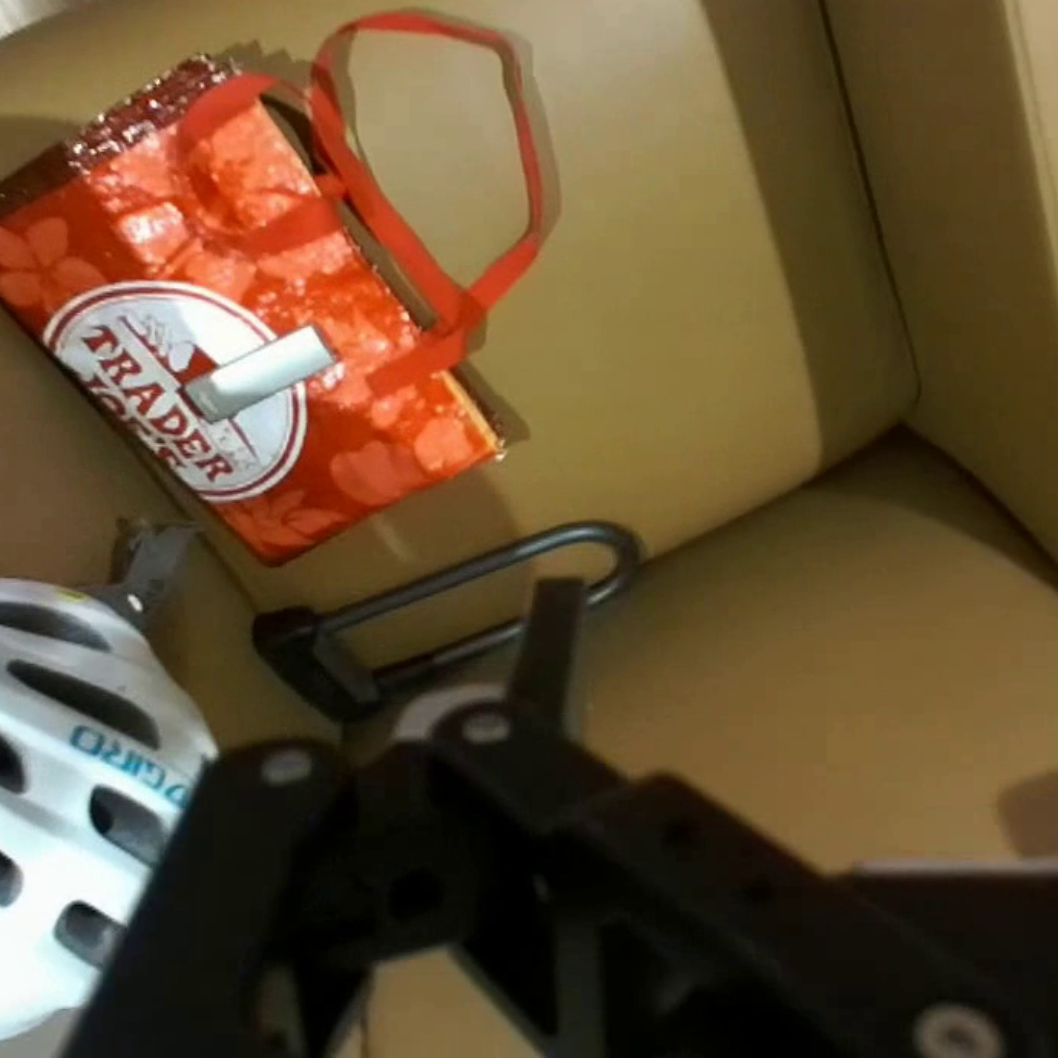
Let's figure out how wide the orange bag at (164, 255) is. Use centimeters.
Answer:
31.7 centimeters.
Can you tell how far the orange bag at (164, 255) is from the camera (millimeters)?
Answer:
667 millimeters.
